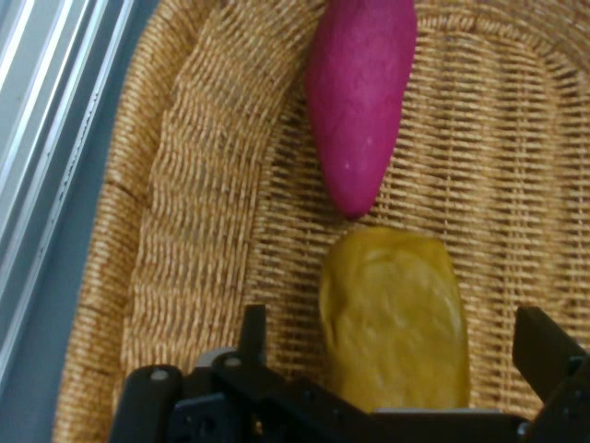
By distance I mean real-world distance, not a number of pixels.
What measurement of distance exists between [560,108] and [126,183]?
0.201 metres

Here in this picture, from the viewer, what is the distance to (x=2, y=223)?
353 mm

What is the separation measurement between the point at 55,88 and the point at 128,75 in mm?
172

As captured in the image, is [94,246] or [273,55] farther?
[273,55]

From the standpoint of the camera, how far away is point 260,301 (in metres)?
0.259

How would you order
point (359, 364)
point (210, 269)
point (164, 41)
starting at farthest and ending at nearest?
1. point (210, 269)
2. point (164, 41)
3. point (359, 364)

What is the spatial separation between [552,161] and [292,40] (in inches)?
5.39

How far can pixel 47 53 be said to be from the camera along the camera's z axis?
0.358m

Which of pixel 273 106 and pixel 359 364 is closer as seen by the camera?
pixel 359 364

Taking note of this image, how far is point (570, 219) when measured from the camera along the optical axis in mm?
254

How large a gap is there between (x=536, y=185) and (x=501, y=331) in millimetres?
70

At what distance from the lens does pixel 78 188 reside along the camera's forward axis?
38.1 cm

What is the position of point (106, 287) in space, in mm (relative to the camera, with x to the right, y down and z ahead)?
(-69, 24, 205)

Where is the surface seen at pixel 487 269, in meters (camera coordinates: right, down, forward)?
(0.086, 0.022, 0.252)

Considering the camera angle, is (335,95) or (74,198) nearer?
(335,95)

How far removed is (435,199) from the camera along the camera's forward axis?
0.865 feet

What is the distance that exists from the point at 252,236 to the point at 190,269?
3.5 cm

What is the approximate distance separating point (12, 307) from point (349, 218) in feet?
0.782

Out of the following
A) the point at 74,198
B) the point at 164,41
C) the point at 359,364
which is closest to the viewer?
the point at 359,364

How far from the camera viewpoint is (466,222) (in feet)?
0.848

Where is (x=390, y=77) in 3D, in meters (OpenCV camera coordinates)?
(0.040, -0.061, 0.238)

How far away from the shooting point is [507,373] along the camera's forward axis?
242 mm

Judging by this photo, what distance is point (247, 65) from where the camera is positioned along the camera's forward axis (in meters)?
0.273
